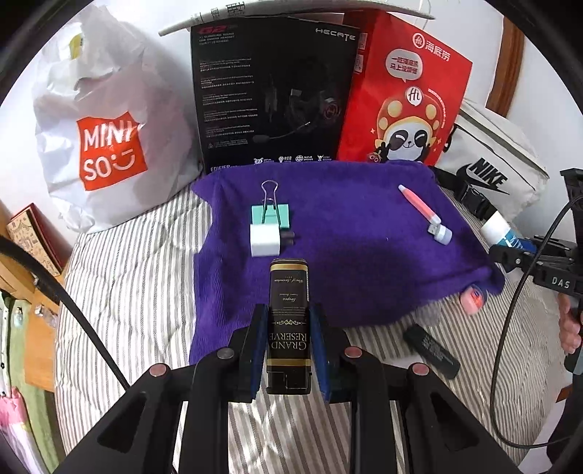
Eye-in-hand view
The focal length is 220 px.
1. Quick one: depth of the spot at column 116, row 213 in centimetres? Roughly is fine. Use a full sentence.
From the look of it, the spot at column 116, row 213 is 23 cm from the camera.
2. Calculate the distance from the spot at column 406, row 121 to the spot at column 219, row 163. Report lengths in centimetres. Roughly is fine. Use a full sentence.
Measured point to point, the spot at column 406, row 121 and the spot at column 219, row 163 are 30 cm apart.
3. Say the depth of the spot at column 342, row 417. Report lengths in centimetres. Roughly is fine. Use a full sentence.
From the look of it, the spot at column 342, row 417 is 15 cm from the camera.
